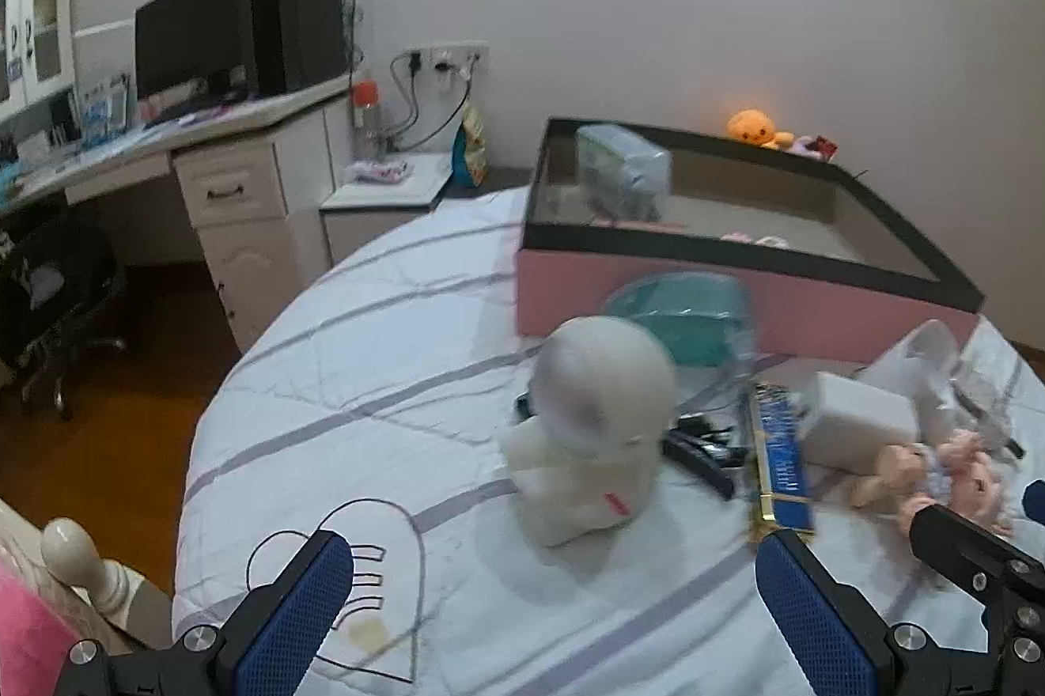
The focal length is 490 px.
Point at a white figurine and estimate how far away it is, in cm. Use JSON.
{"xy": [584, 459], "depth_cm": 13.5}
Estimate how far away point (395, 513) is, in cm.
15.1
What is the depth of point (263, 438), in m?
0.169
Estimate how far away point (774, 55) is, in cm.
99.5
